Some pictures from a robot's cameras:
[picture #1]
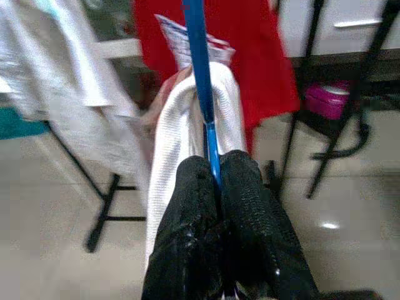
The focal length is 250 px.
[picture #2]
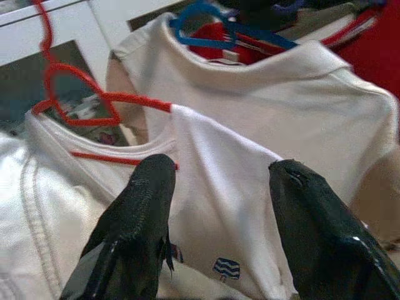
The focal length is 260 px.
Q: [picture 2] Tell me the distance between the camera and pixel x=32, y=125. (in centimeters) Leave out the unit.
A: 25.2
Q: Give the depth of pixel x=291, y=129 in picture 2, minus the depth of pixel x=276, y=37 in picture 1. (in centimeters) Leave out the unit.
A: -14.8
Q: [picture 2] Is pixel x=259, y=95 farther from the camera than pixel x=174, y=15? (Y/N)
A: N
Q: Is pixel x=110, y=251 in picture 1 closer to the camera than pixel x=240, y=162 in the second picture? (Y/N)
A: N
